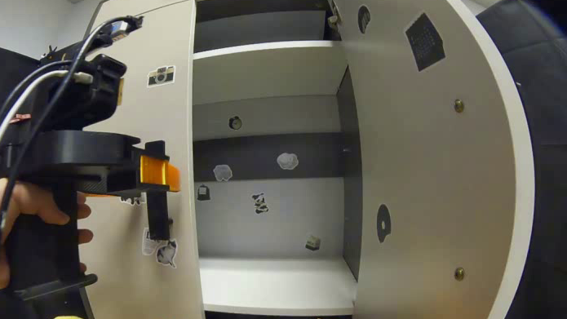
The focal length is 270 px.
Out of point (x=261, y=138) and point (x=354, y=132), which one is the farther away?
point (x=261, y=138)

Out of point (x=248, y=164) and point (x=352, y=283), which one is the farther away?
point (x=248, y=164)

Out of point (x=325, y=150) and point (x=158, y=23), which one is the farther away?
point (x=325, y=150)

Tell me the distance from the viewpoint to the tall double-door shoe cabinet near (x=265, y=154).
~61.4 cm

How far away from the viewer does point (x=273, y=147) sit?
~61.5 cm

